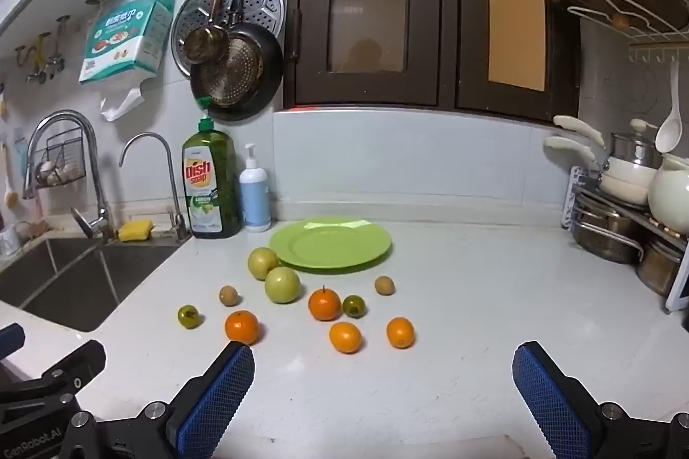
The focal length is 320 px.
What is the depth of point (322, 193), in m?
0.699
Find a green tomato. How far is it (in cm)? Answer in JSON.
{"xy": [190, 318], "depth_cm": 33.6}
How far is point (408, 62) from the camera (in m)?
0.638
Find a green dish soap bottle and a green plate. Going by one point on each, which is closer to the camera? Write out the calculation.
Green dish soap bottle: pixel (207, 166), depth: about 53.0 cm
Green plate: pixel (326, 242), depth: about 58.9 cm
Depths: 53.0 < 58.9
Closer to the camera: green dish soap bottle
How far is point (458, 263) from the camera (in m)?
0.539
